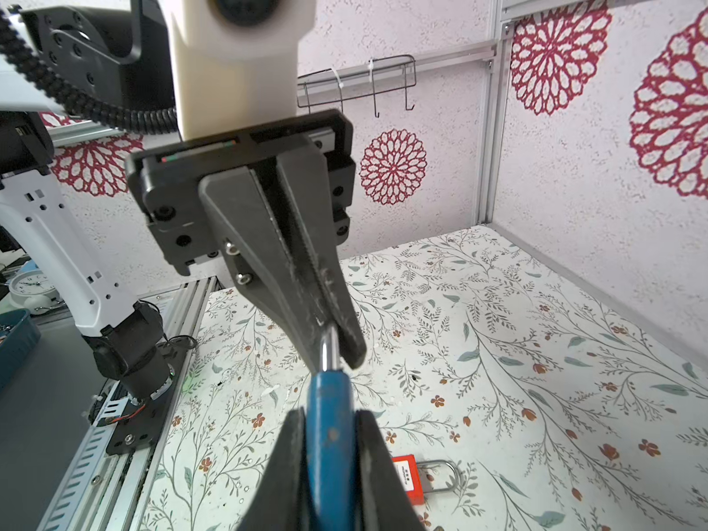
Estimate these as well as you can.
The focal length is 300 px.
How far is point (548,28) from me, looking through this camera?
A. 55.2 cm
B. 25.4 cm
A
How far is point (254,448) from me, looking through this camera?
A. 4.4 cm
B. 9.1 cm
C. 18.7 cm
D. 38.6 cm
D
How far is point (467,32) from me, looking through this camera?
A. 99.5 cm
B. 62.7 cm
B
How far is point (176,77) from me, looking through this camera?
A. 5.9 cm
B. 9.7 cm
B
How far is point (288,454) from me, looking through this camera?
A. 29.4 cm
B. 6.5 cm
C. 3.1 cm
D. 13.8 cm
B
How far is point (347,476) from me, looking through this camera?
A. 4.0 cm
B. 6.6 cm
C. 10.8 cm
B
